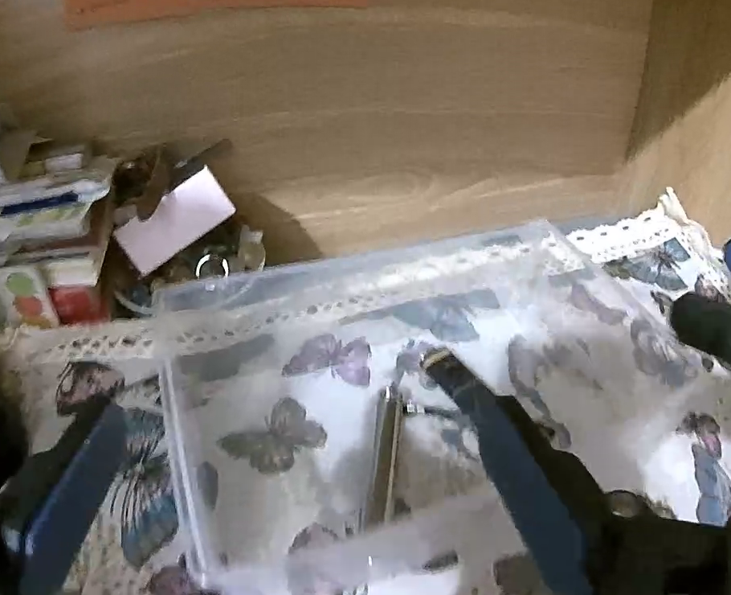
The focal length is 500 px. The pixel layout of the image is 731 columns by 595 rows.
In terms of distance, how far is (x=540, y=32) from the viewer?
364mm

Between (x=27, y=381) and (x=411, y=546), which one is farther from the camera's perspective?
(x=27, y=381)

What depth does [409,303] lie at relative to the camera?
0.356m

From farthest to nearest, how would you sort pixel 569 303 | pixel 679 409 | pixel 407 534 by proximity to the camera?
pixel 569 303, pixel 679 409, pixel 407 534

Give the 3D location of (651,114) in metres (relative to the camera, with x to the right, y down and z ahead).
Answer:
(0.307, -0.183, 0.432)

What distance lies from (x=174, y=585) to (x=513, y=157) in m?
0.425

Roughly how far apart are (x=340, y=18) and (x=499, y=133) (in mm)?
180

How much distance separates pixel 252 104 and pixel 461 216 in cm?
22.3

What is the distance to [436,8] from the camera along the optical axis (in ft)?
1.063

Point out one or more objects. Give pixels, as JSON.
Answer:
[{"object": "clear plastic box", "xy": [175, 441]}]

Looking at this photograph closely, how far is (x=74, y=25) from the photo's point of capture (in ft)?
0.788

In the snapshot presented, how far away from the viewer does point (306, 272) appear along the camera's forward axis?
0.270 m

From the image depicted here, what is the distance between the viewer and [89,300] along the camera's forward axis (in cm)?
25.0

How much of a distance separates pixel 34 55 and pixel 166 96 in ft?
0.327

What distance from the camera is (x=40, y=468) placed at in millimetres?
75

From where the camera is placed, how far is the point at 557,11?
0.355 metres

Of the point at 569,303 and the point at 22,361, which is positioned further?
the point at 569,303

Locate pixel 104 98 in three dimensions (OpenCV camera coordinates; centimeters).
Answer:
(-17.3, -13.3, 27.8)
